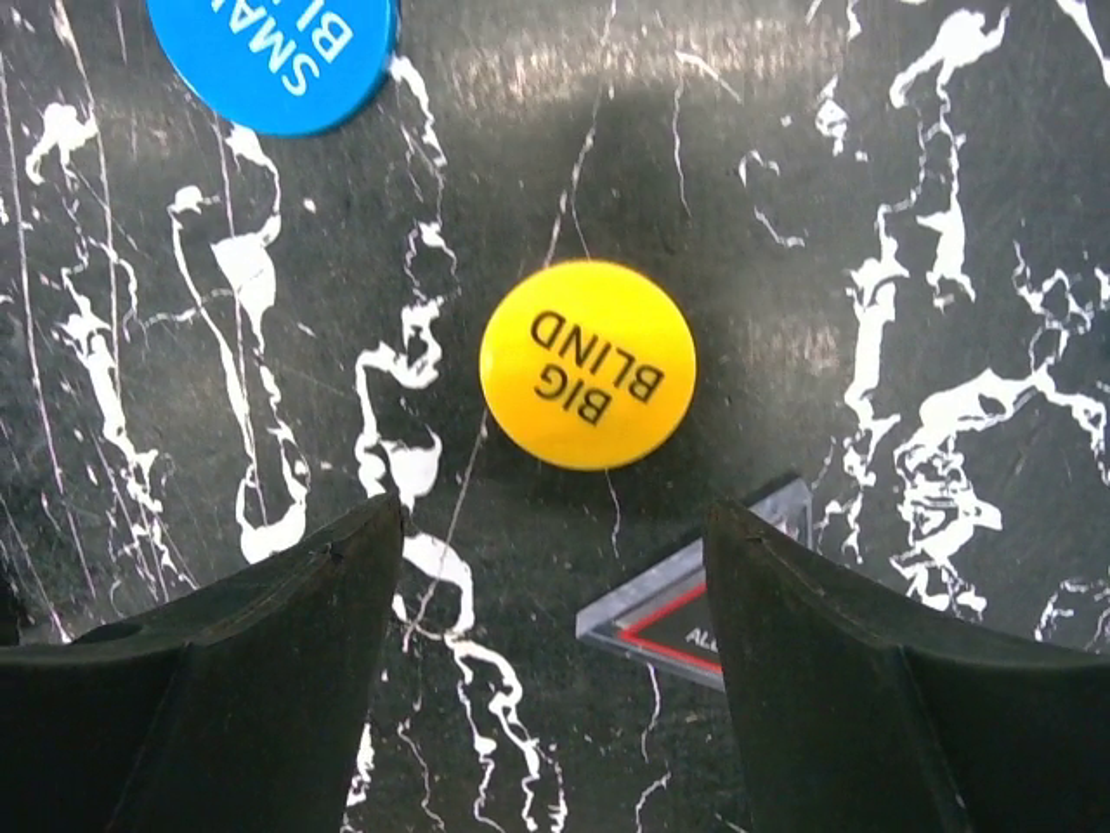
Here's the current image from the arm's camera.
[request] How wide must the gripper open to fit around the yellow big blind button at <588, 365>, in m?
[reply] About 0.050 m
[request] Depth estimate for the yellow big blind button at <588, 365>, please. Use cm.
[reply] About 15.7 cm
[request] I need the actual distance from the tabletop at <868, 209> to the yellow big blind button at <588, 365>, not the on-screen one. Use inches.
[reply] About 2.7 in
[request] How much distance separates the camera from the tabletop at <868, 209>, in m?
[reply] About 0.145 m
